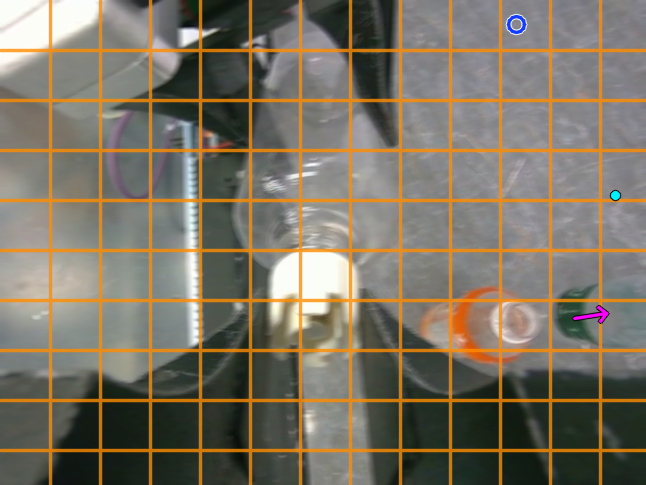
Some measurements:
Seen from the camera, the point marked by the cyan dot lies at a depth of 52.0 centimetres.
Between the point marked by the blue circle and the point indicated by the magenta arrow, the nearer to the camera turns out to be the point indicated by the magenta arrow.
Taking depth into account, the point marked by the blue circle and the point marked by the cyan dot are 29.4 centimetres apart.
